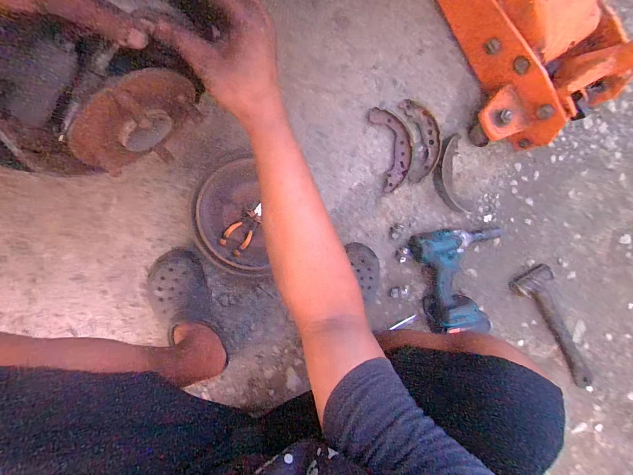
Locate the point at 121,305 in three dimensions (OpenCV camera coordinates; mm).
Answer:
(-409, 143, 634)

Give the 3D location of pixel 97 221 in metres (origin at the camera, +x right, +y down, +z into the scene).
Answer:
(-0.443, -0.032, 0.613)

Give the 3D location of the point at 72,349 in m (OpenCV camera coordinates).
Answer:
(-0.258, 0.118, 0.320)

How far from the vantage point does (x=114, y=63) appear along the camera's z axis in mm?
263

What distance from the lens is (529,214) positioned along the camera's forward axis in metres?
0.71

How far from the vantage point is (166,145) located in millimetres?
612

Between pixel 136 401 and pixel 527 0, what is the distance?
2.763 feet

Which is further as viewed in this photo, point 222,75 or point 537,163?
point 537,163

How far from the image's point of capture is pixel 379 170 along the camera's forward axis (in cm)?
65.9

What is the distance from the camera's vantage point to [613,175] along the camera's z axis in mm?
772

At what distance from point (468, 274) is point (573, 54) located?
0.48 metres

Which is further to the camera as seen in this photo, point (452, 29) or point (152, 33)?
point (452, 29)

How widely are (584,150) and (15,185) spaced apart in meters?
1.24

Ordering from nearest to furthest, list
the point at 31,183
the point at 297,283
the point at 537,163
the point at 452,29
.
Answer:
1. the point at 297,283
2. the point at 31,183
3. the point at 452,29
4. the point at 537,163

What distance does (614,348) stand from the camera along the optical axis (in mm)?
733

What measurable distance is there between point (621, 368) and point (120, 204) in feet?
3.94

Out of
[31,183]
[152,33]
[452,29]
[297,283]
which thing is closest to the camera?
[152,33]

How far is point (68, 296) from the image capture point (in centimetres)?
61.0

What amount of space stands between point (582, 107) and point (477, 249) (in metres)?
0.33

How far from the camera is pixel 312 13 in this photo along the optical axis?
61.3 centimetres

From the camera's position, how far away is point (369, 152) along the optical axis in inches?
25.97

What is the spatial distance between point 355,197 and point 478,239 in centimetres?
31.6

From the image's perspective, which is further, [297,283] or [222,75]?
[297,283]
